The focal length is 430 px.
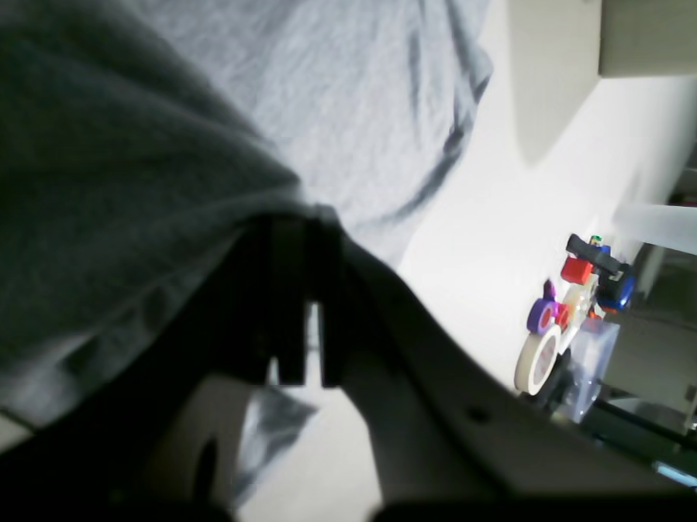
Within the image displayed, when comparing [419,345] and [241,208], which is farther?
[241,208]

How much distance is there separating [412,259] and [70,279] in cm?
28.8

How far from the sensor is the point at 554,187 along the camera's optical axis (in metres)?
0.597

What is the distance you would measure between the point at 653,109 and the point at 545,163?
0.560 meters

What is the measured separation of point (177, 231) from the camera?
108 mm

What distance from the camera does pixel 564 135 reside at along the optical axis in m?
0.568

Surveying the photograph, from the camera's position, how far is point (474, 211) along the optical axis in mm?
431

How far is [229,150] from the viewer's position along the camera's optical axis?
4.40 inches

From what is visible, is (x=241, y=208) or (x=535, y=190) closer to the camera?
(x=241, y=208)

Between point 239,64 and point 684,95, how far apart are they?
1.349 m

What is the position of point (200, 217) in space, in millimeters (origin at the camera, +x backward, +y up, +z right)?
(-108, 11, -39)

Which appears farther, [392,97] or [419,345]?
[392,97]

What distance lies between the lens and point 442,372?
0.067m

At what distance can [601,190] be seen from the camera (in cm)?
79.2

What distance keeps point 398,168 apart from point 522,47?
0.212 metres

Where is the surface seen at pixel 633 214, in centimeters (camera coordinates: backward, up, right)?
(-95.2, 9.8, 59.2)

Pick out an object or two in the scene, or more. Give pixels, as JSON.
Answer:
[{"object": "T-shirt", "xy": [43, 221]}]

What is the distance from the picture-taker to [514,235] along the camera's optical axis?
1.747 ft
